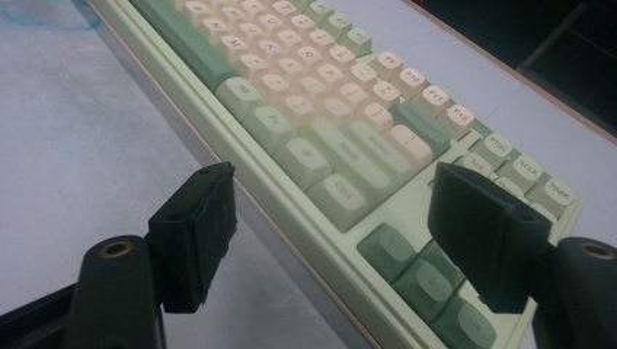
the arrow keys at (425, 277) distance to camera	11.6 cm
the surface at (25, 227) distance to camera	11.2 cm
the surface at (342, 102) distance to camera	16.8 cm
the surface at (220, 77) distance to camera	15.7 cm
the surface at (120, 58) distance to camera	18.1 cm
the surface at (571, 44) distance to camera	123.8 cm
